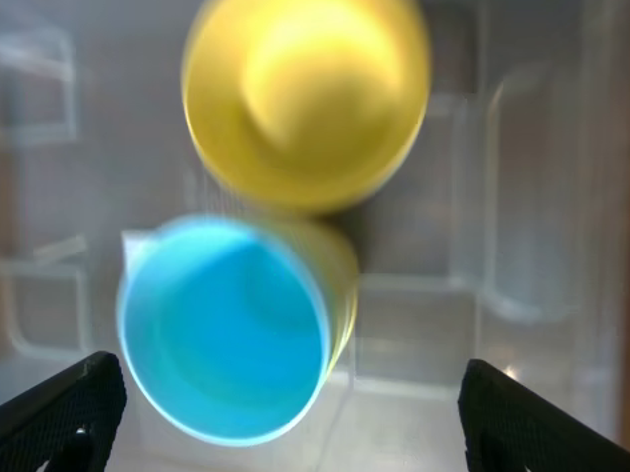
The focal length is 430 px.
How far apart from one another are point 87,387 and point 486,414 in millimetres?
76

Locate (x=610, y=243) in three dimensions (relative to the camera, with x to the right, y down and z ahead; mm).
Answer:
(160, 4, 245)

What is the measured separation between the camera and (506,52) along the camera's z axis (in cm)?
24.7

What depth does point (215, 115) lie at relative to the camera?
22.8 centimetres

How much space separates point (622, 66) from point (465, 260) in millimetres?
129

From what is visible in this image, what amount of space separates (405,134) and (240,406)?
139 millimetres

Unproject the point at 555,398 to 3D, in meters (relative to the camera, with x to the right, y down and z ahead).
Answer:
(0.139, 0.094, 0.258)

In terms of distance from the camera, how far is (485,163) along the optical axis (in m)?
0.255

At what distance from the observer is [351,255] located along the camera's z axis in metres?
0.276

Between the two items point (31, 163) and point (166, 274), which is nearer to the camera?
point (166, 274)

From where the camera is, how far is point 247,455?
0.304 metres

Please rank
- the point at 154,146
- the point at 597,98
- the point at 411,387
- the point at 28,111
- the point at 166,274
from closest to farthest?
the point at 166,274 → the point at 597,98 → the point at 411,387 → the point at 154,146 → the point at 28,111

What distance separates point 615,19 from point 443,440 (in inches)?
10.07

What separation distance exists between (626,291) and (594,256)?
0.081ft

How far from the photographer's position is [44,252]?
1.072ft

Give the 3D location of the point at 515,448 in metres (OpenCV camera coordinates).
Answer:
(0.034, 0.036, 0.076)

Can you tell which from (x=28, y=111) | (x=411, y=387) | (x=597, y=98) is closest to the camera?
(x=597, y=98)

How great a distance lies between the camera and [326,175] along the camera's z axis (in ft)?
0.807

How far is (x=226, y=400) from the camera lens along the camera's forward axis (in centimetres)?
16.5

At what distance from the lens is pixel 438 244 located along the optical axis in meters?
0.264

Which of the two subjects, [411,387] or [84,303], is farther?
[84,303]

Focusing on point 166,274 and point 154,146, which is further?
point 154,146

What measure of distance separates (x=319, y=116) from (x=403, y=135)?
2.42 inches
